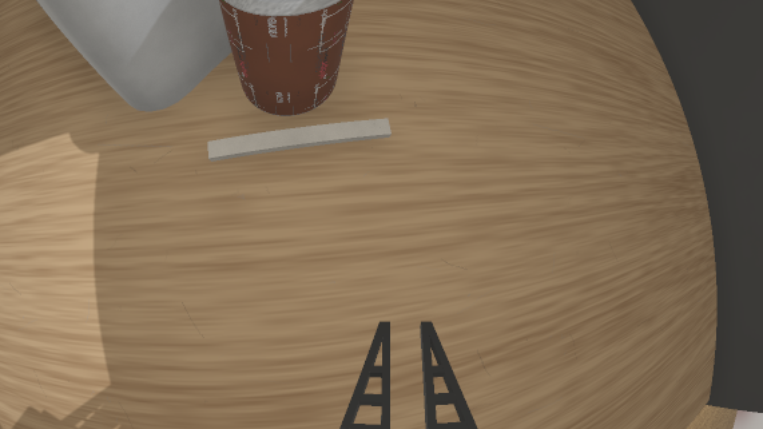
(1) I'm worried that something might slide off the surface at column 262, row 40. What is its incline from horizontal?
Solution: 90°
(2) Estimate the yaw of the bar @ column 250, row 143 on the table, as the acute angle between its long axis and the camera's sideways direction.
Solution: 12°
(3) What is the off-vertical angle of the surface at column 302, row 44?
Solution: 0°
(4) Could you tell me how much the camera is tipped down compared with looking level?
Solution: 74°
